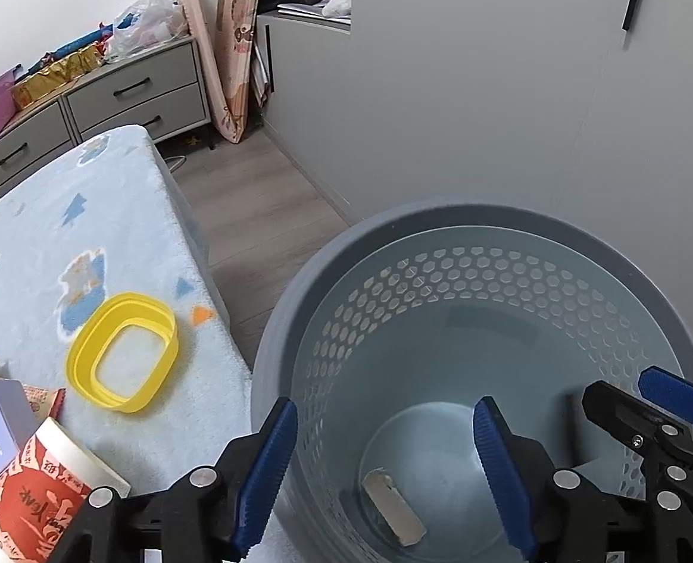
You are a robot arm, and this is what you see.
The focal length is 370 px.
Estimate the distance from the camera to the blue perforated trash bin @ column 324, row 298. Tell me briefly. 20.0 cm from the camera.
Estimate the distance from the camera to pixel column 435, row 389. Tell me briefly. 37.1 cm from the camera.
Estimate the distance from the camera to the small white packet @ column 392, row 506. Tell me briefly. 29.5 cm from the camera.
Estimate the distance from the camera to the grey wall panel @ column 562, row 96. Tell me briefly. 29.9 cm from the camera.
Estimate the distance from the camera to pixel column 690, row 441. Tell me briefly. 7.0 cm from the camera.
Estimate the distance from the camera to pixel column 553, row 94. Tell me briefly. 30.8 cm from the camera.
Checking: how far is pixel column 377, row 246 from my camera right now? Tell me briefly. Roughly 22.2 cm from the viewpoint.
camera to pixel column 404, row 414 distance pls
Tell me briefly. 38.0 cm from the camera.
